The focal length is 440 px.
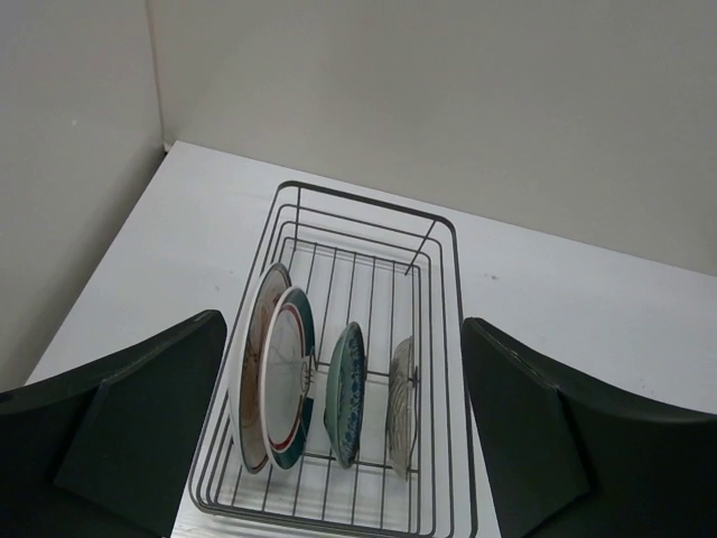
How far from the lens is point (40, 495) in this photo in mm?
67

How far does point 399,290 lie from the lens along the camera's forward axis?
0.664m

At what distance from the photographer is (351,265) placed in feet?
2.207

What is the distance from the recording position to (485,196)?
785 mm

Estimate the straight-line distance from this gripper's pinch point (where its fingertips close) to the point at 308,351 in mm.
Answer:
379

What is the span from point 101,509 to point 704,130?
0.833 m

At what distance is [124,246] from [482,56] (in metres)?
0.550

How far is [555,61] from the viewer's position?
0.587 meters

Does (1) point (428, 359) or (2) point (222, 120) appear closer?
(1) point (428, 359)

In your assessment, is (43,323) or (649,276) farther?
(649,276)

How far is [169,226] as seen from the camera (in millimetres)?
635

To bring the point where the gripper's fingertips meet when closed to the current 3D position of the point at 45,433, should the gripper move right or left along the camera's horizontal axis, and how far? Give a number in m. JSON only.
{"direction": "left", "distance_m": 0.042}

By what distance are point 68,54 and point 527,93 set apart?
57.0 centimetres

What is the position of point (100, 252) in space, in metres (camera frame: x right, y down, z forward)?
(-0.362, -0.028, 0.612)

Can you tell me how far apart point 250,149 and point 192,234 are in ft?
0.678

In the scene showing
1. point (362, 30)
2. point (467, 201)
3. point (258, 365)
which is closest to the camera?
point (258, 365)

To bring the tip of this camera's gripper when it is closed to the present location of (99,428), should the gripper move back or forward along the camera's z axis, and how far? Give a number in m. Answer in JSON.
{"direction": "back", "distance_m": 0.070}

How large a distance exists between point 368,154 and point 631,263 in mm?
552

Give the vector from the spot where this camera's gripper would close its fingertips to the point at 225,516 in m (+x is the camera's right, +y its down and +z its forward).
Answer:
(-0.119, 0.212, 0.260)

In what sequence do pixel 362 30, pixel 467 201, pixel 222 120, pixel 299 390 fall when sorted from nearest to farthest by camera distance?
pixel 299 390, pixel 362 30, pixel 222 120, pixel 467 201

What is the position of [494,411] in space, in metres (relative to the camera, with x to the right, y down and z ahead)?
(0.035, 0.035, 0.112)

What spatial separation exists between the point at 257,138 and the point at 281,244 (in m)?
0.207

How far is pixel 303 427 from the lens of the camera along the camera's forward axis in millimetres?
490

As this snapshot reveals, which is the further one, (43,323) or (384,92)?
(384,92)

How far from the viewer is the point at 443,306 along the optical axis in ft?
2.183

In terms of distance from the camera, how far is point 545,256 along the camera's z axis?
79.5 centimetres

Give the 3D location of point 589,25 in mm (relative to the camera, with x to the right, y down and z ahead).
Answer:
(291, -312, 548)
